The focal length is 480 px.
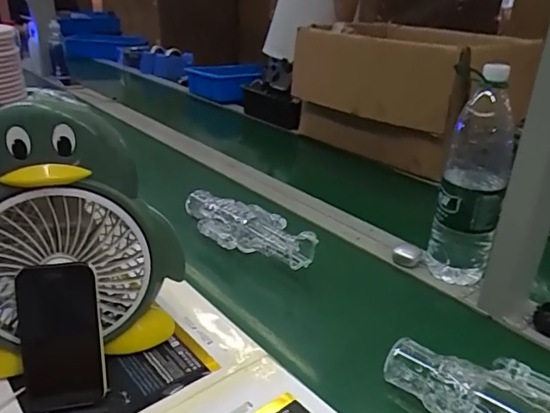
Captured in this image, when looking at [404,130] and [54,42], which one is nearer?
[404,130]

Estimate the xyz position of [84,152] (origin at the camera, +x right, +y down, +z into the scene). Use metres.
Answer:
(-0.211, -0.060, 0.533)

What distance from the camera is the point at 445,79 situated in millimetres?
995

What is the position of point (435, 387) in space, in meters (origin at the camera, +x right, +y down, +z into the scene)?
(0.169, 0.191, 0.509)

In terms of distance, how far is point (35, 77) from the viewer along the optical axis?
7.669 feet

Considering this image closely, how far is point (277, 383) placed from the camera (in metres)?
0.54

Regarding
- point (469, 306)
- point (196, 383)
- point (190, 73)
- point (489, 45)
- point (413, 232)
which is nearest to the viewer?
point (196, 383)

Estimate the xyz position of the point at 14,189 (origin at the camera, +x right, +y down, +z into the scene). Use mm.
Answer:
(-259, -17, 480)

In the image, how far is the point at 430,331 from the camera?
0.76 m

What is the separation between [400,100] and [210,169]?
50.0cm

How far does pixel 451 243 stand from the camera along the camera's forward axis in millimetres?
771

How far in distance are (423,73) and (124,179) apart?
69.7cm

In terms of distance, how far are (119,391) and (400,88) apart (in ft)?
2.89

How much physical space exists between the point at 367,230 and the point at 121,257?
57.2 cm

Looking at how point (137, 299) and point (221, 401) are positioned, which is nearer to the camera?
point (221, 401)

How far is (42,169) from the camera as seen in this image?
0.48 m

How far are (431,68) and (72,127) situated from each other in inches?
29.58

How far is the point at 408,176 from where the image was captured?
130.2 cm

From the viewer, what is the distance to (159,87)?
220.6 cm

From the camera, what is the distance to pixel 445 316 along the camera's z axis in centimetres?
74.7

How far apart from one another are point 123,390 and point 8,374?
13.0 cm

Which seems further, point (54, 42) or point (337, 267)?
point (54, 42)

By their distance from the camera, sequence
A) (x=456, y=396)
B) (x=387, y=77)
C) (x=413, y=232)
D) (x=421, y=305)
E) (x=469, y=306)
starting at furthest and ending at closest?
(x=413, y=232), (x=387, y=77), (x=421, y=305), (x=469, y=306), (x=456, y=396)
